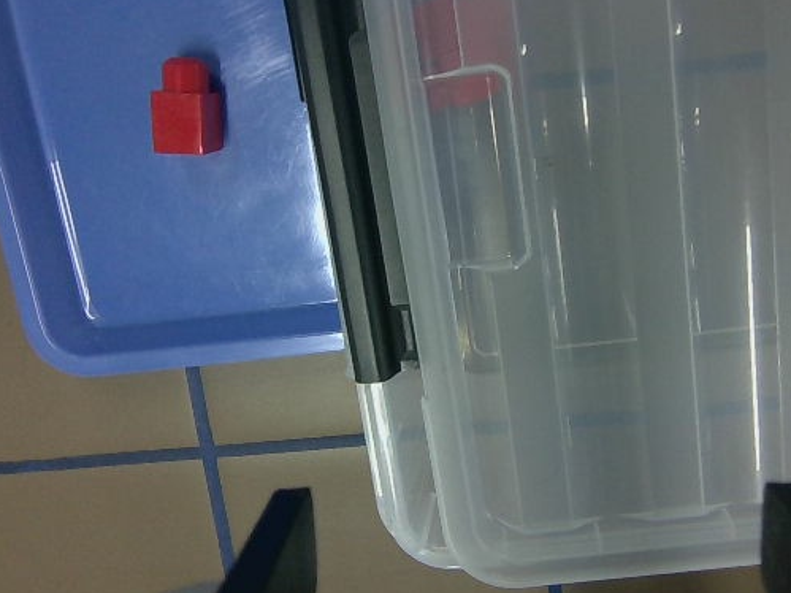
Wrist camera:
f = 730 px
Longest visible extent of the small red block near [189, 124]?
about 5.9 centimetres

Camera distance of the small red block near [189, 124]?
about 44.5 centimetres

